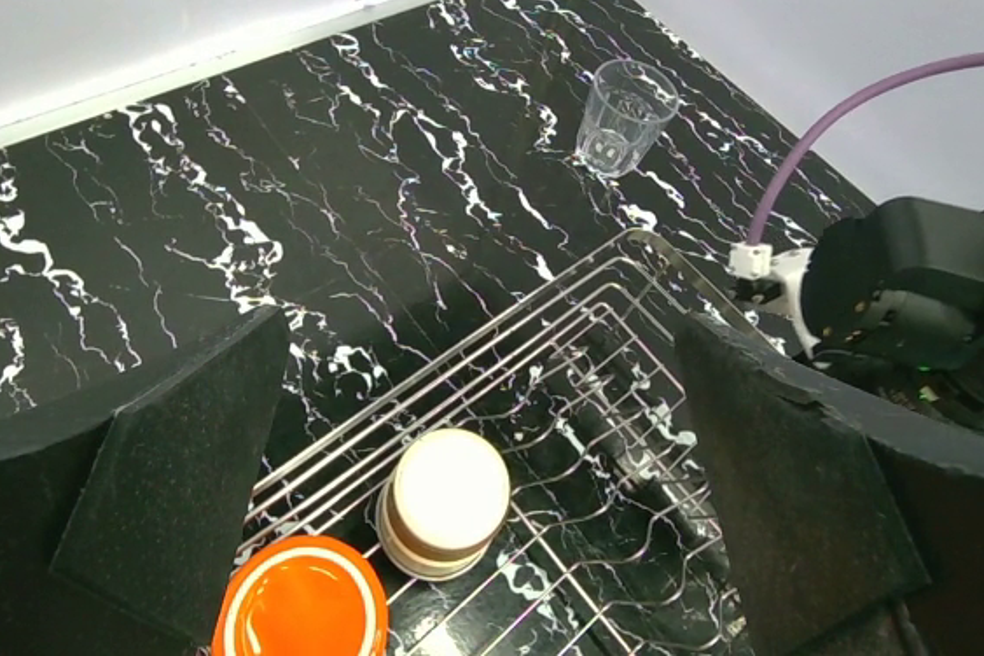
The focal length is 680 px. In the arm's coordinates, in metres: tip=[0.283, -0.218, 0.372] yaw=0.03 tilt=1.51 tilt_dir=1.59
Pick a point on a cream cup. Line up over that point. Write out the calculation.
Cream cup: at (448, 499)
Spot straight below the gripper: (371, 602)
Error right in the picture ≈ 0.030 m
Error up in the picture ≈ 0.035 m
Picture right, in the arm's axes = (cos(yaw), sin(yaw)) = (cos(0.03), sin(0.03)) = (1.000, 0.030)
Picture up, in the arm's axes = (-sin(yaw), cos(yaw)) = (-0.030, 1.000)
Move = error right × picture right + error up × picture up = 0.030 × (1.000, 0.030) + 0.035 × (-0.030, 1.000) = (0.029, 0.036) m
Goal = tip + move = (0.283, -0.218) + (0.029, 0.036) = (0.312, -0.182) m
Length of the move = √(0.029² + 0.036²) = 0.046 m
Lined up before the move (within 0.02 m)? 0.046 ≥ 0.02, so no
